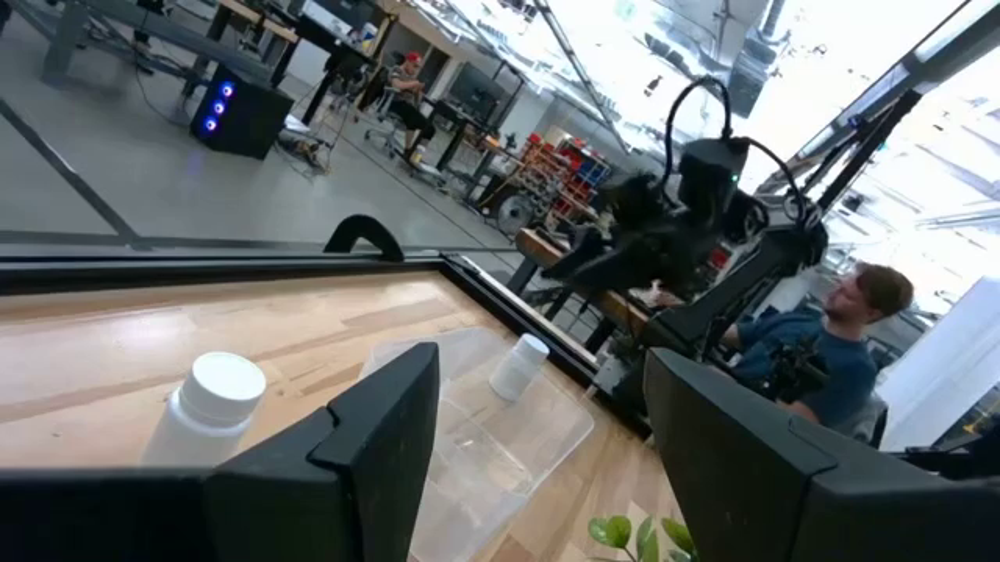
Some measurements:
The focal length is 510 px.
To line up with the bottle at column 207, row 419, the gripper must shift left.
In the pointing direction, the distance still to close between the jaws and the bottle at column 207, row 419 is 0.109m.
